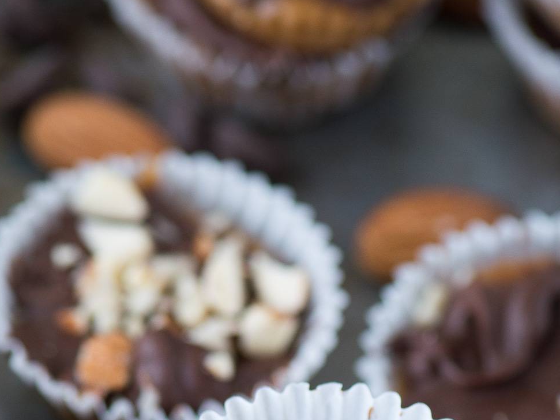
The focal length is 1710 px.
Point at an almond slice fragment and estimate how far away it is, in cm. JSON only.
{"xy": [224, 277], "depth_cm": 27.9}
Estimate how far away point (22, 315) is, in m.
0.277
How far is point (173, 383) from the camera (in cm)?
26.5
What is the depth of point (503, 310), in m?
0.274
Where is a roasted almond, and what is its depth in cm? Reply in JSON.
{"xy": [88, 130], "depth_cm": 31.2}
